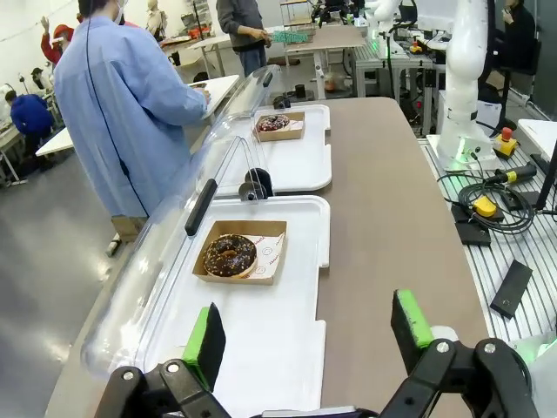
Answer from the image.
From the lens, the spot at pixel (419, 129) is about 264.0 cm away.
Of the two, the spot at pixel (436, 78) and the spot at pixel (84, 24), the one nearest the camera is the spot at pixel (84, 24).
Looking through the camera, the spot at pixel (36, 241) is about 219.8 cm away.
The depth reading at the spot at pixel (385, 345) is 39.4 cm.
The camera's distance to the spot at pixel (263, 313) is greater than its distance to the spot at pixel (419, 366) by 37.3 cm.
